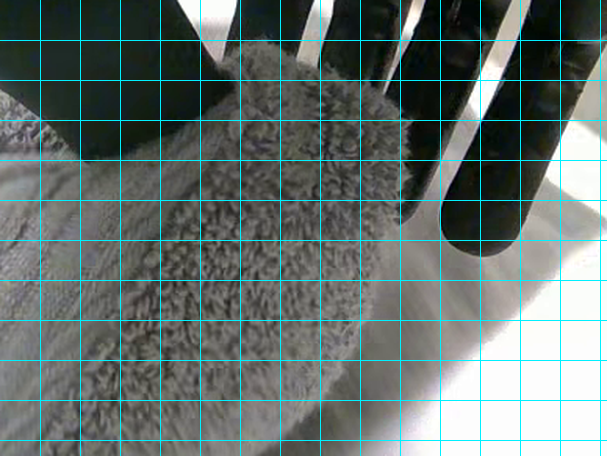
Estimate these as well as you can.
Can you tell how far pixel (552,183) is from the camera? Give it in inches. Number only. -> 19
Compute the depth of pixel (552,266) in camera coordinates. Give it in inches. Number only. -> 15
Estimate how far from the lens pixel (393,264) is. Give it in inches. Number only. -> 13
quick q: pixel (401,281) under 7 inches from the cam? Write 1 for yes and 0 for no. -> 0
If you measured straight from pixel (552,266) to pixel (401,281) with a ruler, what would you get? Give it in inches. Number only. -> 5
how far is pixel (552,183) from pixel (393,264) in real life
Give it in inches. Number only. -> 9
